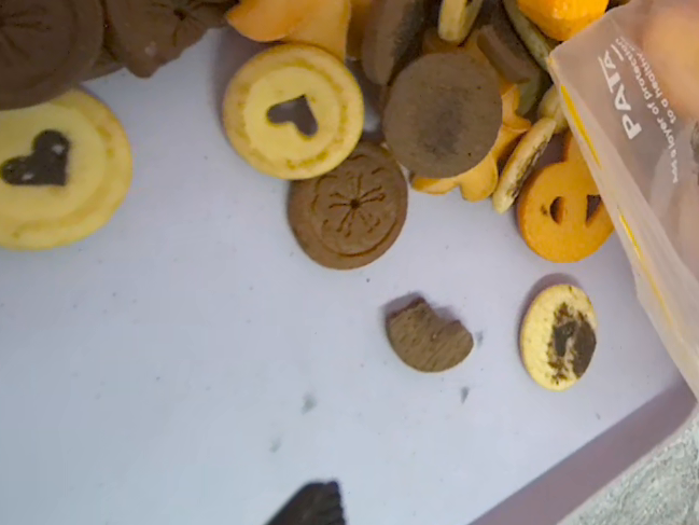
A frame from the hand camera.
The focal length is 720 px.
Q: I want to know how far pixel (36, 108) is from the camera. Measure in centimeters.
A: Pixel (36, 108) sits about 16.6 centimeters away.
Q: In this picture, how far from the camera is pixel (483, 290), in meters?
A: I'd say 0.222 meters.
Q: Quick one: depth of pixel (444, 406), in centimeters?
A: Somewhere near 21.9 centimeters.
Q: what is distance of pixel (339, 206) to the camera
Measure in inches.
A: That's 7.6 inches.
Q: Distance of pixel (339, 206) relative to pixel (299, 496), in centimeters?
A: Estimated: 9.8 centimeters.
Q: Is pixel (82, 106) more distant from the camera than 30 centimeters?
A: No
